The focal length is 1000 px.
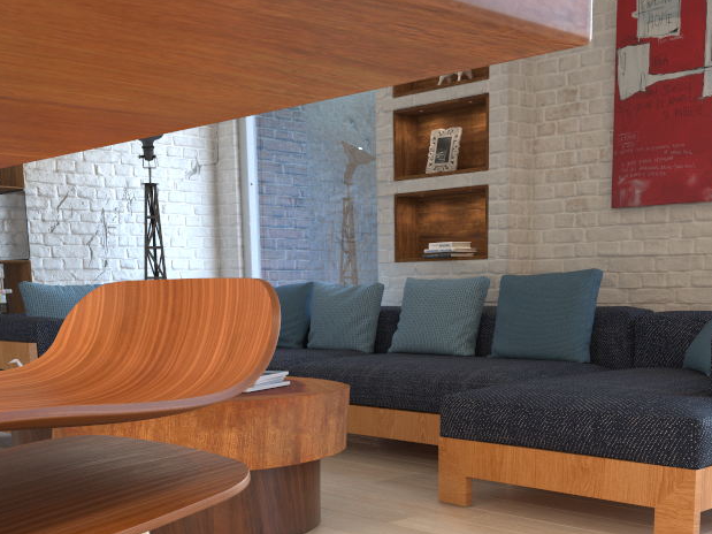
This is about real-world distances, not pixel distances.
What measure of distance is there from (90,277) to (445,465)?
384cm

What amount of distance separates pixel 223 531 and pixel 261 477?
194mm

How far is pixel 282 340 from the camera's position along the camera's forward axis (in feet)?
19.1

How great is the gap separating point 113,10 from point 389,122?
5.52 m

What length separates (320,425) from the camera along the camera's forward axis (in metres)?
3.00

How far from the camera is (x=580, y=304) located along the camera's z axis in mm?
4375

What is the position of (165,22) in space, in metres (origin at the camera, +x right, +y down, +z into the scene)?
(-0.06, -0.08, 0.37)

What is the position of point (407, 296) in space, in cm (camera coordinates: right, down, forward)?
(26, 15, 515)

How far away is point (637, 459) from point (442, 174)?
2.86 metres

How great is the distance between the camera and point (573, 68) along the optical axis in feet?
16.8

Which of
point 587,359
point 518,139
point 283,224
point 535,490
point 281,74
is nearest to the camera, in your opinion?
point 281,74

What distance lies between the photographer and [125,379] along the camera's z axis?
0.98m

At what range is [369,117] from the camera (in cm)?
634

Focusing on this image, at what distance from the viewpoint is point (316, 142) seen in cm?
670

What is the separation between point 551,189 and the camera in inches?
205

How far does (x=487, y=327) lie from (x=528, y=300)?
1.30 feet

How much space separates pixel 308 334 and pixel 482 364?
1818 millimetres

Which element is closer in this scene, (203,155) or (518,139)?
(518,139)

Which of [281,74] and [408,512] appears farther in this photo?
[408,512]

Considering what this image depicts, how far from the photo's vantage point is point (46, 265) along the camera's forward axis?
6.47 metres

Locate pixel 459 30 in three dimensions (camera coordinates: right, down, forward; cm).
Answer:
(4, -8, 38)

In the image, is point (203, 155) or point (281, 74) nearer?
point (281, 74)

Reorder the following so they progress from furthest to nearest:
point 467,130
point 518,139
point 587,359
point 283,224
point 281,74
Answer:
point 283,224 > point 467,130 > point 518,139 > point 587,359 > point 281,74
